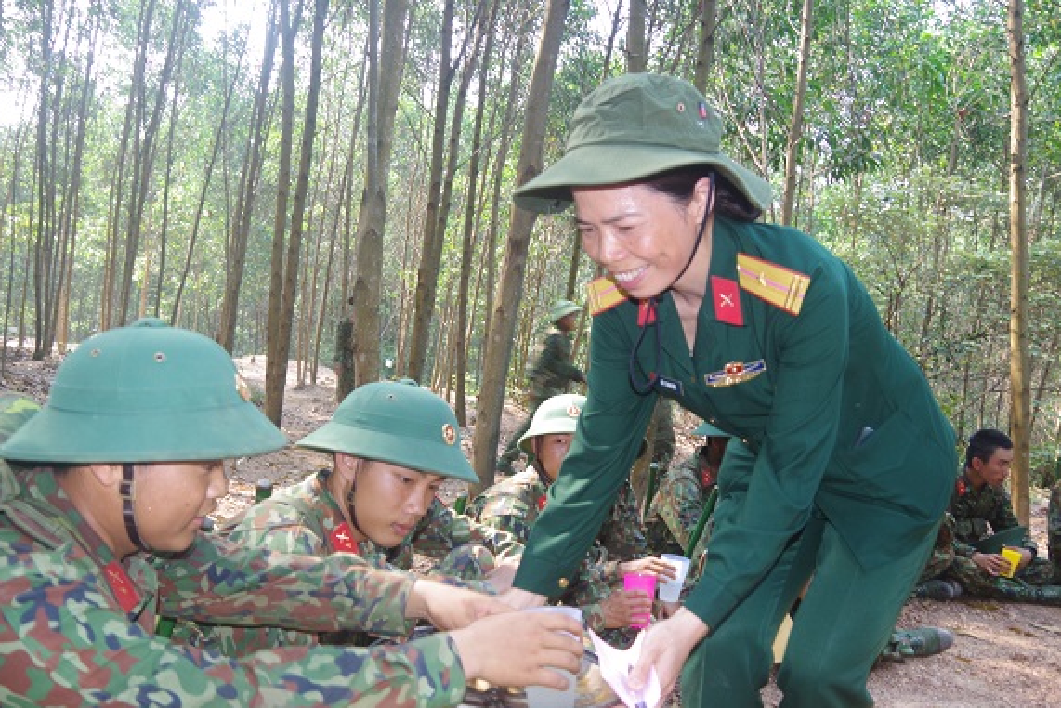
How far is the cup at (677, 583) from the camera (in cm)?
205.0
